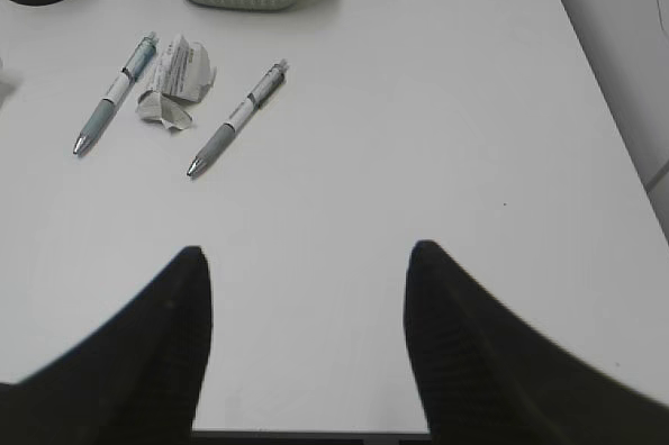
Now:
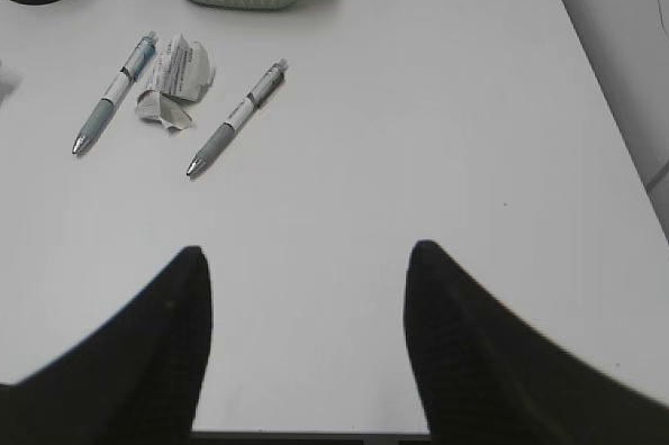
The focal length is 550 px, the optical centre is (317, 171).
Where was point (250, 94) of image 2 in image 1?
[250, 95]
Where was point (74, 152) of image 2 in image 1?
[75, 152]
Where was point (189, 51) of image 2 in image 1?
[190, 51]
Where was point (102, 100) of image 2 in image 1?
[103, 100]
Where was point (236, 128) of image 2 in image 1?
[237, 128]
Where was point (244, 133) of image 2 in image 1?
[245, 133]
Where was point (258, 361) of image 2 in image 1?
[258, 361]
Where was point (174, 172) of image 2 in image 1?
[175, 173]
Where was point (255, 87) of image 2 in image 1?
[256, 87]
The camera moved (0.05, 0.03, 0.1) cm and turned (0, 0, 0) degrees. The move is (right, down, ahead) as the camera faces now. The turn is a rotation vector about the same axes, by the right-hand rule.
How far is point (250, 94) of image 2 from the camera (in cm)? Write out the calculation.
In image 1: (250, 95)
Lens distortion: small
Corrected for the turn = (250, 95) rotated by (0, 0, 0) degrees = (250, 95)
Disparity in y = 95 - 94 = 1 px, too small to triangulate
Depth ≈ 46.2 cm
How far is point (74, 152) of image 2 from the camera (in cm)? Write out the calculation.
In image 1: (75, 152)
Lens distortion: small
Corrected for the turn = (75, 152) rotated by (0, 0, 0) degrees = (75, 152)
Disparity in x = 75 - 74 = 1 px, too small to triangulate
Depth ≈ 42.1 cm
